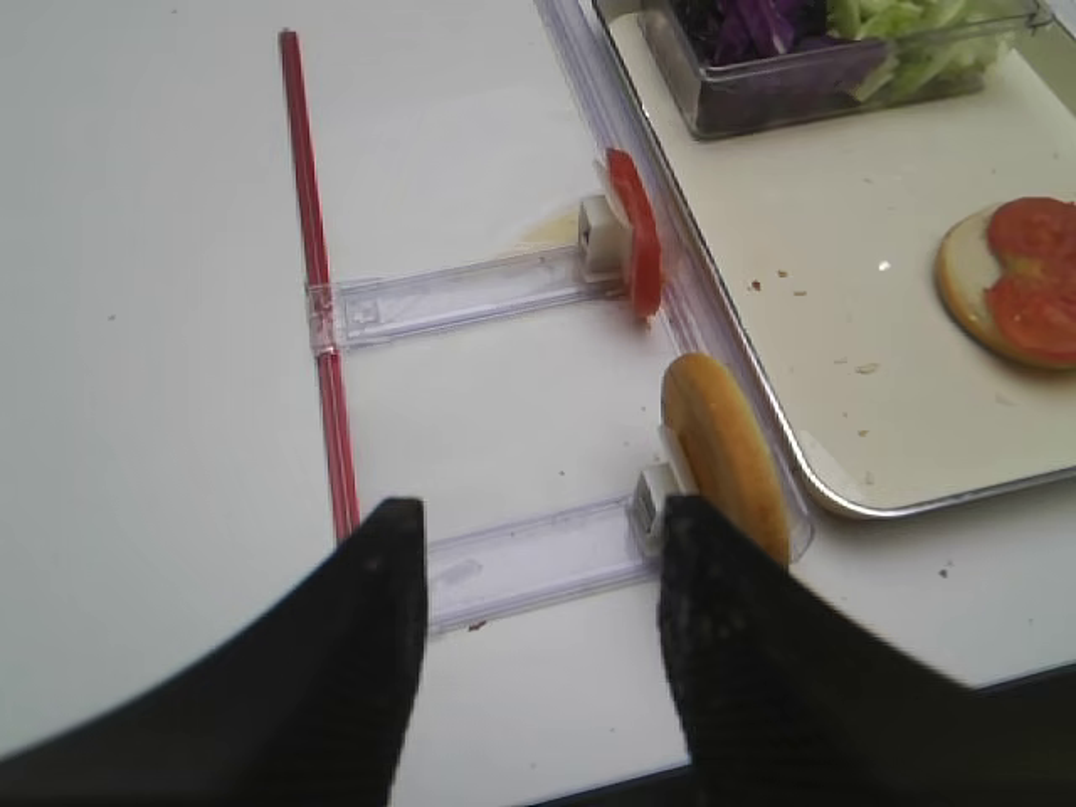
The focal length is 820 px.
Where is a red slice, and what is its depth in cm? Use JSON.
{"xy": [644, 273], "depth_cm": 35.5}
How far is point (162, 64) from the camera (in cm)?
50.2
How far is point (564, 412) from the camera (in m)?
0.37
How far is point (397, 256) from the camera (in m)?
0.42
